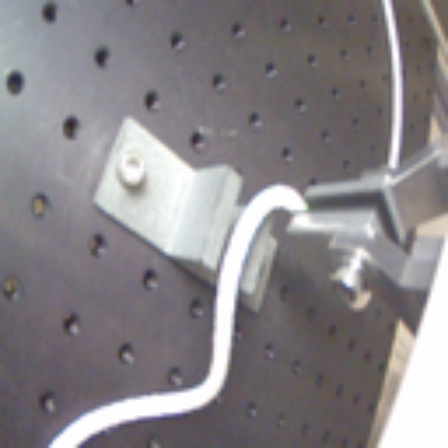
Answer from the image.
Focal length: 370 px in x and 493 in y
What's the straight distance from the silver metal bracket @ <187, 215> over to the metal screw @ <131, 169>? 0.026 m.
